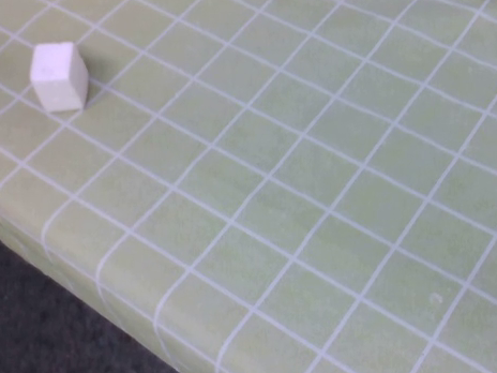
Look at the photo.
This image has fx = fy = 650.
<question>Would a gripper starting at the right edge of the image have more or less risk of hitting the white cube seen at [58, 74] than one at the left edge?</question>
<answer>Less.</answer>
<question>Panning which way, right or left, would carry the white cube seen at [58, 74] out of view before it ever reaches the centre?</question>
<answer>Right.</answer>
